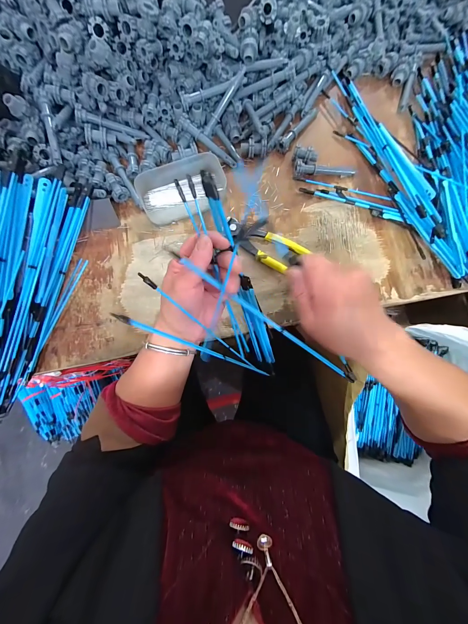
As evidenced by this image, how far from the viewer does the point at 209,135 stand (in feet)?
1.223

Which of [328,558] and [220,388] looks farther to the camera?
[220,388]

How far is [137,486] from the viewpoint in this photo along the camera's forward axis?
0.868 ft

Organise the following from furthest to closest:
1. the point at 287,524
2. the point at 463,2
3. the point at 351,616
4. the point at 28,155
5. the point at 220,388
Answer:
the point at 220,388 > the point at 463,2 > the point at 28,155 > the point at 287,524 > the point at 351,616

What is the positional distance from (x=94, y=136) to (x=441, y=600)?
54.4cm

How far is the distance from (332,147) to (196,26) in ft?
0.789

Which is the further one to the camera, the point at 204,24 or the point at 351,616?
the point at 204,24

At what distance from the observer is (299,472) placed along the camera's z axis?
0.241 m

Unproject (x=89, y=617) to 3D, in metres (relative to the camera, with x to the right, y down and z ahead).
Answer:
(-0.085, 0.179, 0.148)

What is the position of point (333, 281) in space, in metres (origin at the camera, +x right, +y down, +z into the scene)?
(0.080, -0.025, 0.203)

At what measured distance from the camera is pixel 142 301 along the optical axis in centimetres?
35.7

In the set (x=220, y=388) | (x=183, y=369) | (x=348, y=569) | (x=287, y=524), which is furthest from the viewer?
(x=220, y=388)

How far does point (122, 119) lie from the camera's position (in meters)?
0.363

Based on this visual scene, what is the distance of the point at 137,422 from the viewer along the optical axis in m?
0.274

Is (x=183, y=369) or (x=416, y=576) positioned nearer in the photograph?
(x=416, y=576)

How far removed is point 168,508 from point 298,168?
0.432m

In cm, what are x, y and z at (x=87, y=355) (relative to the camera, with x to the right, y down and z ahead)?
(-19.7, 5.9, 34.0)

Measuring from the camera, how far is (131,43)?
12.99 inches

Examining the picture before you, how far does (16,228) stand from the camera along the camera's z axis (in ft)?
0.957

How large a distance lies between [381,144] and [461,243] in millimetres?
182

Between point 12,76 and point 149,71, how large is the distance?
0.564ft

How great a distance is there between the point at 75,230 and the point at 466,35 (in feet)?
2.268

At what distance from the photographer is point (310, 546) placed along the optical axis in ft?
0.580
